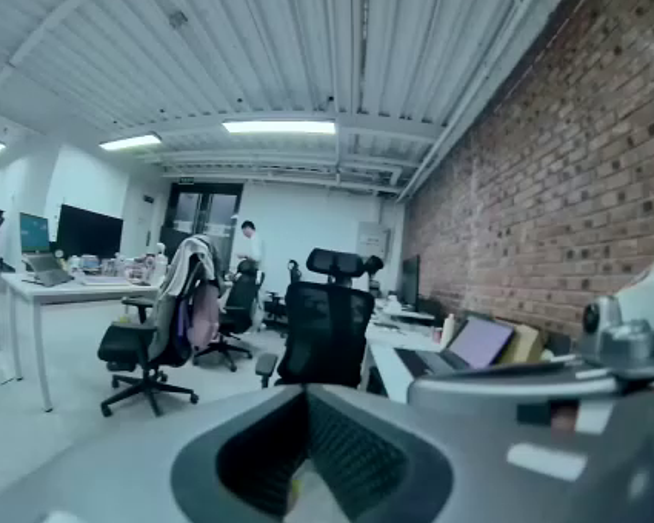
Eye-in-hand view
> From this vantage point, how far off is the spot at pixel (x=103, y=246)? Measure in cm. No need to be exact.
About 135 cm.
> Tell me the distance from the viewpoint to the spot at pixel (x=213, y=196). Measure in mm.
About 3890 mm.
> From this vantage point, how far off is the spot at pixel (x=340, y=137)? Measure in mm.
About 2583 mm.
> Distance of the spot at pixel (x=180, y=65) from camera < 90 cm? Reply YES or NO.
NO.
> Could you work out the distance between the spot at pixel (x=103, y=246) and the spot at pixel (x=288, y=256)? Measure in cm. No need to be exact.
About 265 cm.
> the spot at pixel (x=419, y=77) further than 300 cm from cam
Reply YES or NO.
NO.
